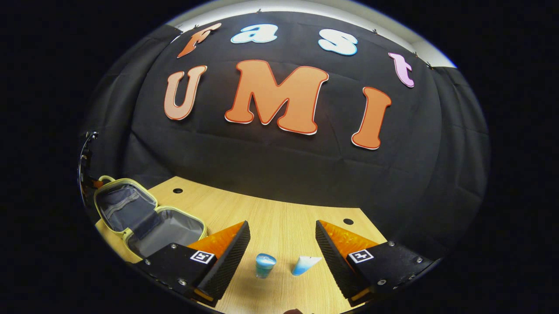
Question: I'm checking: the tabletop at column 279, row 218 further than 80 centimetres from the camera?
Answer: no

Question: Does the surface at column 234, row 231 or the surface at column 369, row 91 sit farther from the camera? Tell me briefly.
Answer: The surface at column 369, row 91.

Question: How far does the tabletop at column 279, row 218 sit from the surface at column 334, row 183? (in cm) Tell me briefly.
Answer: I get 27.9 centimetres.

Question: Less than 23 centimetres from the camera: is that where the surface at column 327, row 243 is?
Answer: yes

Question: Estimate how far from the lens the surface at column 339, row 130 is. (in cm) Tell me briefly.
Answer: Estimated at 47.1 centimetres.

